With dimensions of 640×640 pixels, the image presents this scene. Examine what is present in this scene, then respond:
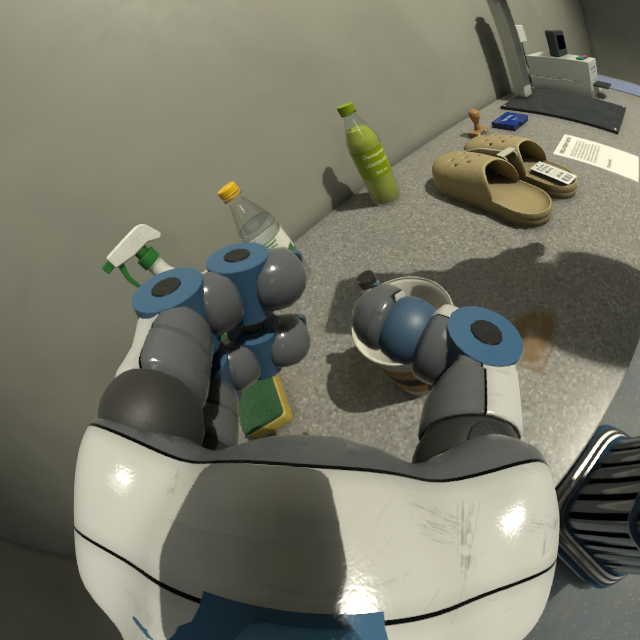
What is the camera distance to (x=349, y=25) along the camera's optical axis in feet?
1.211

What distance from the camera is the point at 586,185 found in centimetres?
30.9

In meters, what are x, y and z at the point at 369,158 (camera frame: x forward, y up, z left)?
(0.452, 0.295, -0.090)

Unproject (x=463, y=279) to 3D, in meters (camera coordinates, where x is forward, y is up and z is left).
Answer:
(0.349, 0.055, -0.196)

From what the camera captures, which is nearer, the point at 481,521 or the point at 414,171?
the point at 481,521

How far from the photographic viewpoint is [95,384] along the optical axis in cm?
51.4

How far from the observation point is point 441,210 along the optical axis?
447 millimetres

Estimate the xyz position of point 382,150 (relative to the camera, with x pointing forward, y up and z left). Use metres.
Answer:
(0.451, 0.316, -0.116)

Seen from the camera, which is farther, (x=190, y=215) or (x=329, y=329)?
(x=190, y=215)

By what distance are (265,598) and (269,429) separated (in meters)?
0.349

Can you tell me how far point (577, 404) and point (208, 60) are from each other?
724 millimetres

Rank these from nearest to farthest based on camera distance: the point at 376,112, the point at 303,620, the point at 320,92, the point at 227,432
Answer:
the point at 303,620
the point at 227,432
the point at 320,92
the point at 376,112

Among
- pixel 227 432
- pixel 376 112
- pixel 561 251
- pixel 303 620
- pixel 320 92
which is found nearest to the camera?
pixel 303 620

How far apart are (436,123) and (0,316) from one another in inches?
46.22

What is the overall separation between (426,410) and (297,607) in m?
0.058

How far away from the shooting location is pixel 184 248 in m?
0.495

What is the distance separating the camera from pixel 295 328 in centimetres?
10.8

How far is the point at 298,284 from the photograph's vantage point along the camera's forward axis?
89 millimetres

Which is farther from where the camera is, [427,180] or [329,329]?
[427,180]

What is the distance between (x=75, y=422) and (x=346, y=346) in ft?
2.445

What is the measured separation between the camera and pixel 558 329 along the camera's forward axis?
244mm

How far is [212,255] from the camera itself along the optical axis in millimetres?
88

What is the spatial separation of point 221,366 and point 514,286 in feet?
1.182
